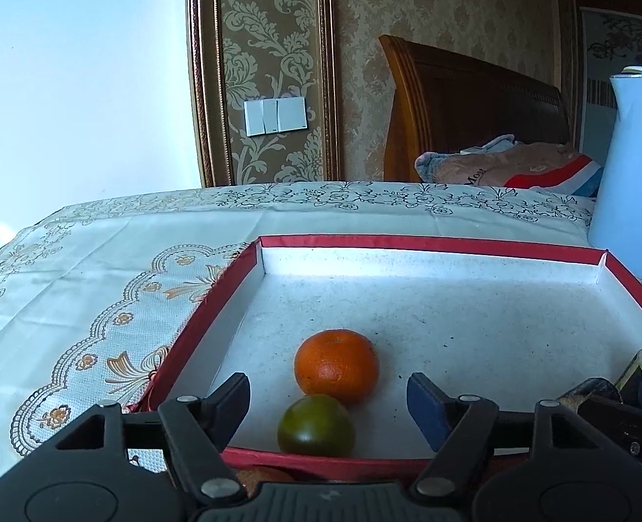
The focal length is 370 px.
distance camera to the point at 426,221 ... 0.415 meters
red-rimmed tray visible ... yep
